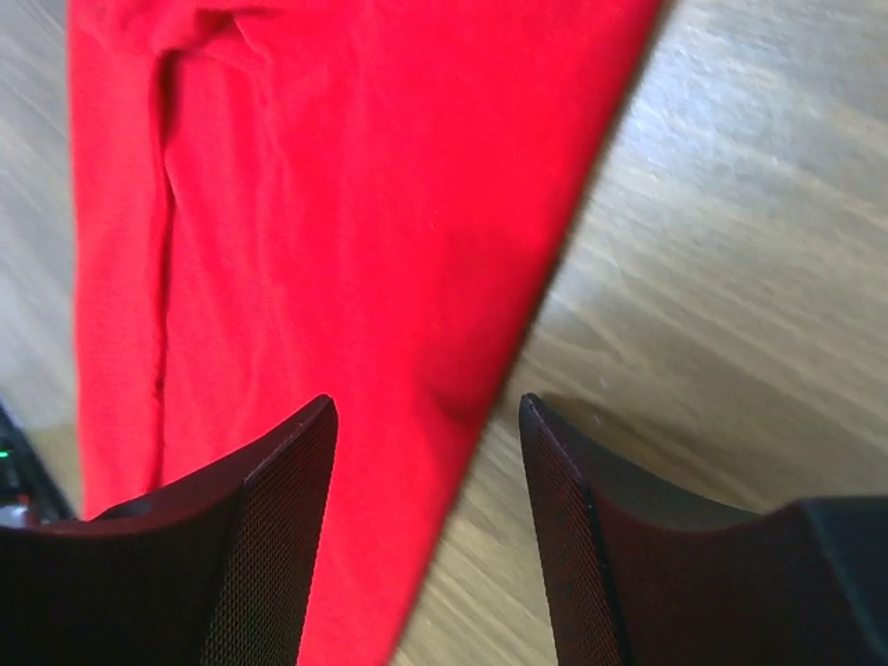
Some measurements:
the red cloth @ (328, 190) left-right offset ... Left 0.03 meters
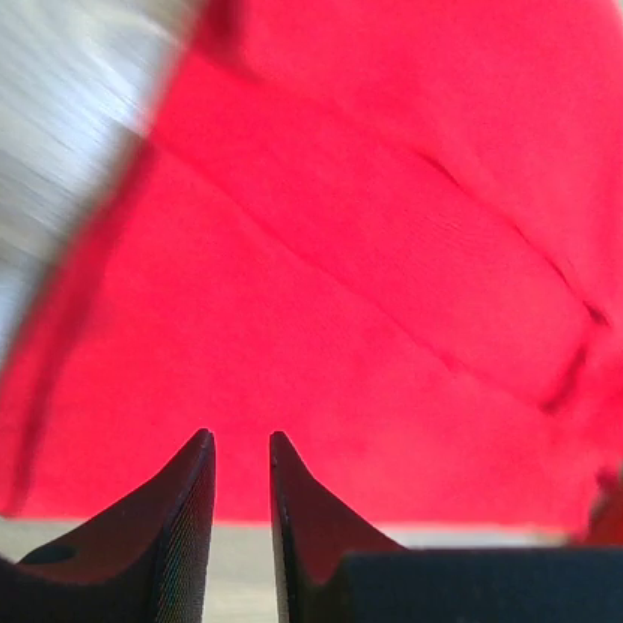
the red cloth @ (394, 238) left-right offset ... Right 0.06 meters
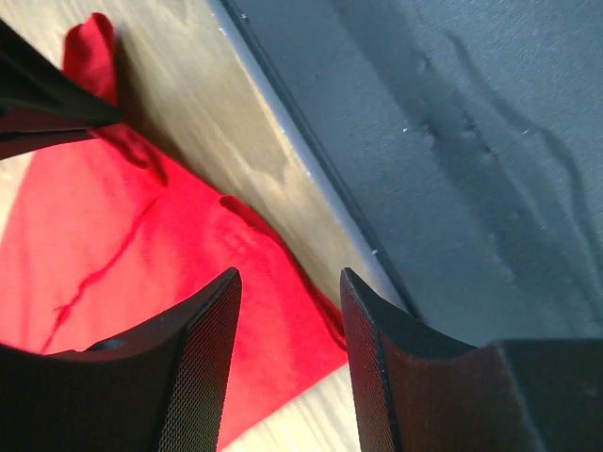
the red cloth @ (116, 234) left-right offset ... Left 0.13 meters
